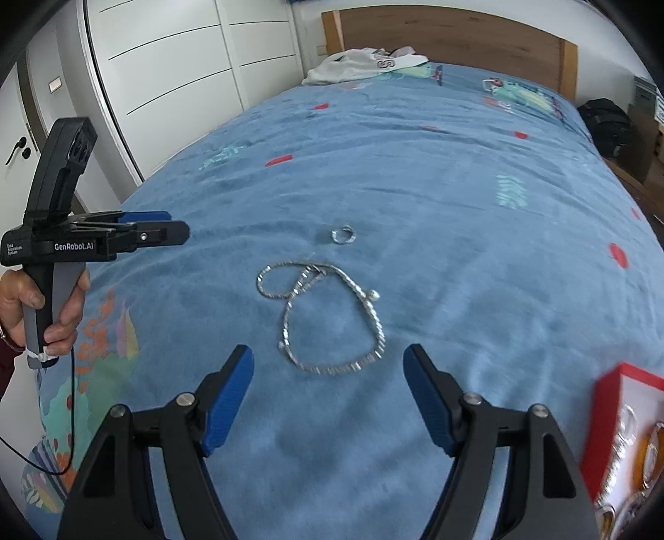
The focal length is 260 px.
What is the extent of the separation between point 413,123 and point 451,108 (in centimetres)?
22.3

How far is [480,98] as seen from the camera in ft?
2.020

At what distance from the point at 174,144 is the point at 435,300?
4.051 ft

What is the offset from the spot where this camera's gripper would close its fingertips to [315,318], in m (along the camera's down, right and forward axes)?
(-0.008, -0.011, 0.063)

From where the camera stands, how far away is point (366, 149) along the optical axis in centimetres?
36.3

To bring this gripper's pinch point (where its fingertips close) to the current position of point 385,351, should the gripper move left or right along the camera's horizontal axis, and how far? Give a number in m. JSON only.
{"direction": "right", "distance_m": 0.038}

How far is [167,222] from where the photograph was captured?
0.158 m

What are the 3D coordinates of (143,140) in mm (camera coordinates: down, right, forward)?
(-590, -781, 742)

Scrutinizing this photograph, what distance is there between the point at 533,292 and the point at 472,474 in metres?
0.202

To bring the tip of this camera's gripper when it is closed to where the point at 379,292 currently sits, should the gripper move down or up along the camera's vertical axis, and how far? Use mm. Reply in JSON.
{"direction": "up", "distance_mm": 27}

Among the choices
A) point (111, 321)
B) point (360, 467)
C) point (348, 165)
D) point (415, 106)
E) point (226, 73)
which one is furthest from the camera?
point (226, 73)

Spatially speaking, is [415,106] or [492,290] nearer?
[492,290]

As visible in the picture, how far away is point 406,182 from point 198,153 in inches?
21.53

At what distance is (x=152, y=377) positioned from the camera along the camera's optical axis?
0.181 m

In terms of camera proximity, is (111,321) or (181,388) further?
(111,321)

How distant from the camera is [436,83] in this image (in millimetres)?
759

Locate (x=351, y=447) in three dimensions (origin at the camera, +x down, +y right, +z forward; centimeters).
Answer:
(10.1, 1.4, 13.0)

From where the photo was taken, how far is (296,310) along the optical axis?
0.199 metres

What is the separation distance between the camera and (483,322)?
6.56 inches

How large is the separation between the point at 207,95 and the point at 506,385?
144.7cm

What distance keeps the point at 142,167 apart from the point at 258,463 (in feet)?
3.821

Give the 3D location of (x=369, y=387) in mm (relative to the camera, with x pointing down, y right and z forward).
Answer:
(69, 27, 153)

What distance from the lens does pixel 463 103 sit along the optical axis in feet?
1.824

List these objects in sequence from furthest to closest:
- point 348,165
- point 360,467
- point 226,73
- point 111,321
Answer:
point 226,73 → point 348,165 → point 111,321 → point 360,467

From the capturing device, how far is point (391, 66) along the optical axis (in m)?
0.824

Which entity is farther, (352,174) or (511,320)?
(352,174)

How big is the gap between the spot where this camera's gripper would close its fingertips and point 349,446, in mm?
65
